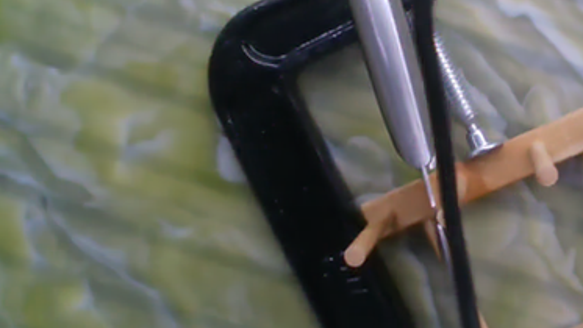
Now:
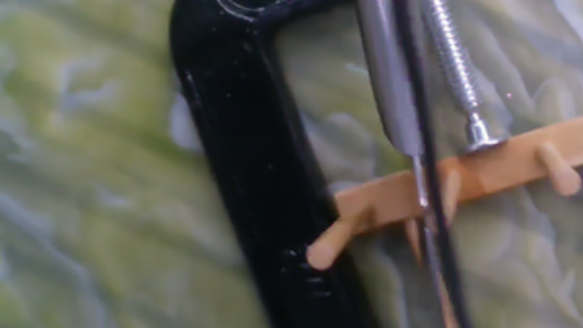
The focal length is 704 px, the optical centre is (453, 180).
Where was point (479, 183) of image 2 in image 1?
[482, 183]
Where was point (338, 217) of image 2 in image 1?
[366, 225]
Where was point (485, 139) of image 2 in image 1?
[483, 145]
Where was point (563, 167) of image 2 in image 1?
[545, 164]
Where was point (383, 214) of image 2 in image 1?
[404, 218]
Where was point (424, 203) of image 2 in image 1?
[435, 206]
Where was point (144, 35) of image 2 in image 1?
[187, 88]
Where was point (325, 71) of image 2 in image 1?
[342, 101]
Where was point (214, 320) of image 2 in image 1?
[271, 324]
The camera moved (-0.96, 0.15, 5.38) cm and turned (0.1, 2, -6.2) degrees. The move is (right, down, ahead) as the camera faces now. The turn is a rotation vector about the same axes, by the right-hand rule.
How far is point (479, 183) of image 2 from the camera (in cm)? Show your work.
Same point in image 1: (482, 183)
Lens distortion: small
With the camera's turn undone = (482, 183) rotated by (-0.1, -2, 6.2) degrees = (457, 186)
Shift in x = 457 - 479 = -22 px
Pixels from centre = 457 - 453 = 4 px
Depth = (focal length * move right - pixels from centre * move ahead) / shift = (704 * (-0.96) - 4 * 5.38) / (-22) = (-675.84 - 21.52) / (-22) = -697.36 / (-22) = 31.7 cm
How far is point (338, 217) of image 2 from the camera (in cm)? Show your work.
Same point in image 1: (366, 225)
Lens distortion: small
With the camera's turn undone = (366, 225) rotated by (-0.1, -2, 6.2) degrees = (337, 215)
Shift in y = 215 - 217 = -2 px, too small to triangulate
Depth ≈ 33.7 cm
